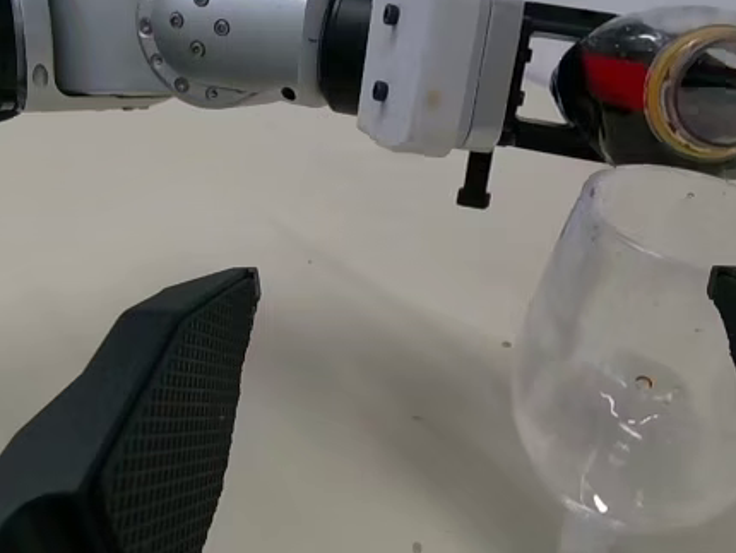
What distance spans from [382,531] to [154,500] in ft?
0.759

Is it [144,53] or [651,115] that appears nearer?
[651,115]

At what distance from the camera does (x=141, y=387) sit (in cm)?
6.9

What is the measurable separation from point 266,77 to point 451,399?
0.191m

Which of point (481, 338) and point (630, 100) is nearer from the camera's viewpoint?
point (630, 100)

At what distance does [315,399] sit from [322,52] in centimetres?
17.9

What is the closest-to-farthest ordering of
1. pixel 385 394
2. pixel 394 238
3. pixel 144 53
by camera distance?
pixel 144 53 < pixel 385 394 < pixel 394 238

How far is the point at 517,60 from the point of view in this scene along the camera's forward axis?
0.198 metres

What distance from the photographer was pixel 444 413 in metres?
0.340

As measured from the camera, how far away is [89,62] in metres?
0.238

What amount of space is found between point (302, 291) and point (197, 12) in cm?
21.2

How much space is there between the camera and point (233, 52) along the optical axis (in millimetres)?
231

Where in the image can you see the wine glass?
(647, 377)

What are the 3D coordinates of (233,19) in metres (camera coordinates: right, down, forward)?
(-0.045, -0.087, 0.226)

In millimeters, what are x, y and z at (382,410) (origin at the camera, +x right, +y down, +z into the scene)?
(8, 65, 340)

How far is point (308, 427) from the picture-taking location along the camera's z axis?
0.326 metres

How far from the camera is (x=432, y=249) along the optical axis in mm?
468

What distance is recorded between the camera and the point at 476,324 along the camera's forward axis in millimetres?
403
